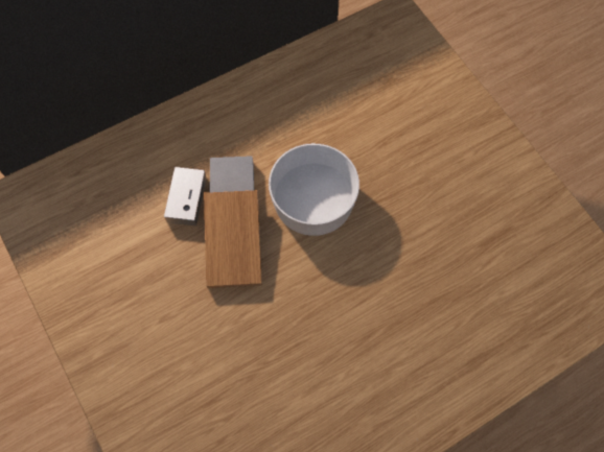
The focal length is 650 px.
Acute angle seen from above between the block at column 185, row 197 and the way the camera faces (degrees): 8
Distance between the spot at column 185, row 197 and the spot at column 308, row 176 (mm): 210
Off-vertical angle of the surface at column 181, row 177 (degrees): 90
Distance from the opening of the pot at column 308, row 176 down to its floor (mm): 54
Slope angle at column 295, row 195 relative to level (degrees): 0
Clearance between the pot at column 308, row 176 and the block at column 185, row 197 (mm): 116
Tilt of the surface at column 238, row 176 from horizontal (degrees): 0
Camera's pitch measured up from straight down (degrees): 24
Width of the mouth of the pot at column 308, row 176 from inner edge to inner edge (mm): 141
